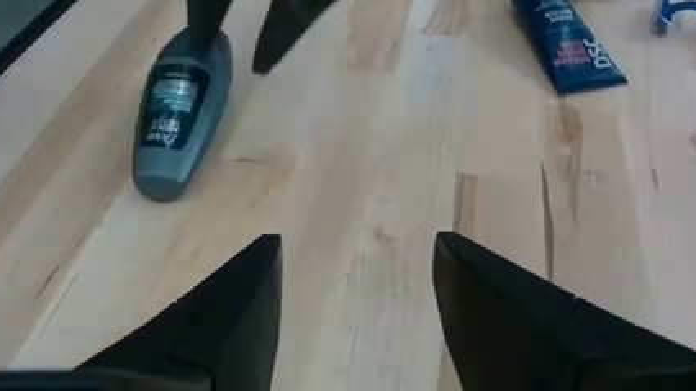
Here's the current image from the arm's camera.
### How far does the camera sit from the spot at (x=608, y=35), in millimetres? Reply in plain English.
The z-distance from the camera to the spot at (x=608, y=35) is 367mm.

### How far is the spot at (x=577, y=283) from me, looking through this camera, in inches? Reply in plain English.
The camera sees the spot at (x=577, y=283) at a depth of 9.6in.

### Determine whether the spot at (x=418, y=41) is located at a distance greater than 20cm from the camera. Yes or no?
yes

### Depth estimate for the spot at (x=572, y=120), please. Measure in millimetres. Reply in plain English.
Looking through the camera, the spot at (x=572, y=120) is about 312mm away.

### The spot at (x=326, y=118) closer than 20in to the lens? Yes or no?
yes

